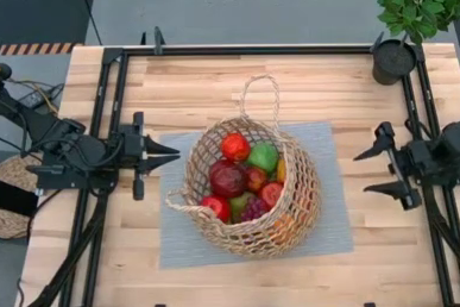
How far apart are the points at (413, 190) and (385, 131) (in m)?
0.128
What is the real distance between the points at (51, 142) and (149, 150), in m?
0.188
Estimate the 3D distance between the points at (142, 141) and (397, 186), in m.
0.532
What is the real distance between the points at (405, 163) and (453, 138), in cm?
11.0
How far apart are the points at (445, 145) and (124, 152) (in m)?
0.615
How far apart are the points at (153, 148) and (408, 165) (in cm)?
52.6
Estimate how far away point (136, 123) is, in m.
0.797
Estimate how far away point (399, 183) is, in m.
0.740
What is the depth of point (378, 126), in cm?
80.9
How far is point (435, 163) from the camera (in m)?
0.711
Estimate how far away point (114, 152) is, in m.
0.761
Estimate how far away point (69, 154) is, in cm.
67.2
